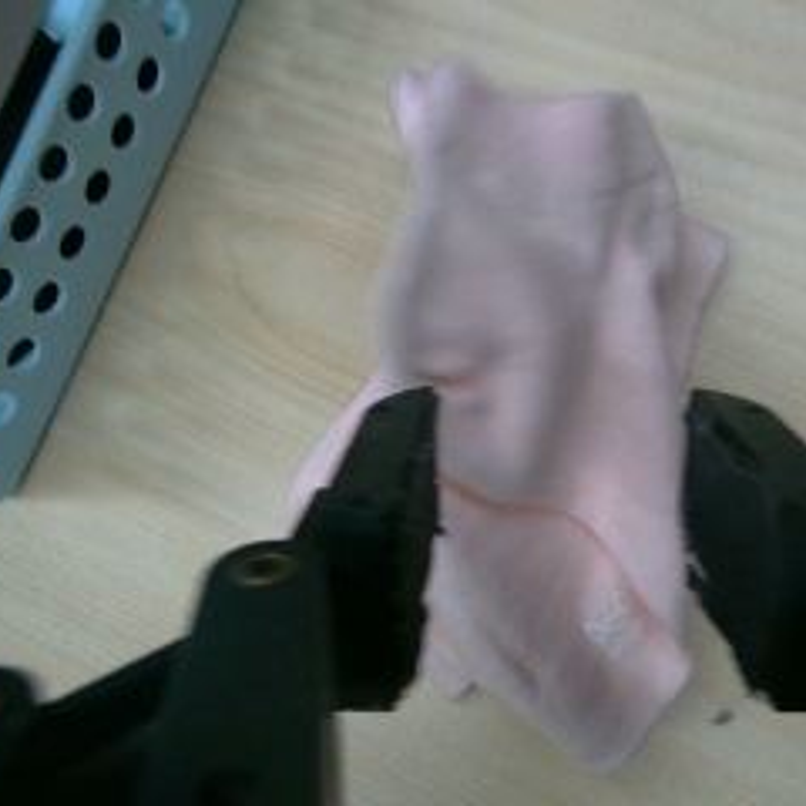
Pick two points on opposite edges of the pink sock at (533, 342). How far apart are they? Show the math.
Real size ≈ 13.8 cm
Edge pixels: (472, 683), (577, 98)
Size in pixels = √((577 - 472)² + (683 - 98)²) = 594 px
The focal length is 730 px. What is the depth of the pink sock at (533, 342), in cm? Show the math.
Depth = focal length × real size / size in pixels = 730 × 13.8 / 594 = 17.0 cm
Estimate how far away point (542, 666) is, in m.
0.167
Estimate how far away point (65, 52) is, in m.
0.151
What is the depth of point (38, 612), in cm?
19.8
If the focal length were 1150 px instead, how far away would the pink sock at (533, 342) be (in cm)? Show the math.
Depth = focal length × real size / size in pixels = 1150 × 13.8 / 594 = 26.7 cm
